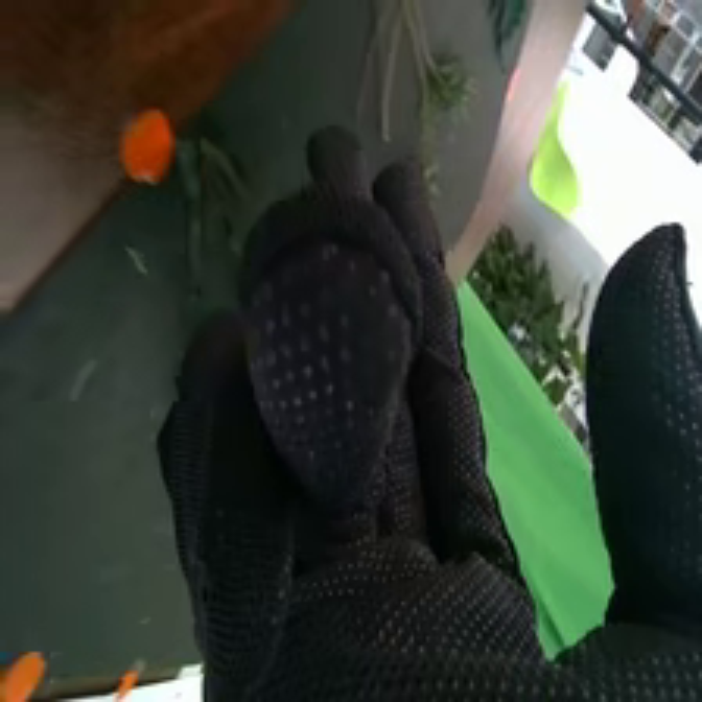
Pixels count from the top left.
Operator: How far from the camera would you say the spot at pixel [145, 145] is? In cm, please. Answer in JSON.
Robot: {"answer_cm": 9.8}
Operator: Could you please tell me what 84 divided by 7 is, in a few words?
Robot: It is twelve.
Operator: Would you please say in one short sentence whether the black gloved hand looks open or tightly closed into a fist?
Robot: The gloved hand looks open rather than clenched into a fist.
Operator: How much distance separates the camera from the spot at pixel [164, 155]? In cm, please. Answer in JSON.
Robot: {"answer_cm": 10.3}
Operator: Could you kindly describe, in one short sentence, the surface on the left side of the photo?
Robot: It is a dark grey-green surface with a few bits of plant on it.
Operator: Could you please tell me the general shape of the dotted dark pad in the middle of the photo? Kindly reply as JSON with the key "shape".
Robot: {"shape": "oval"}
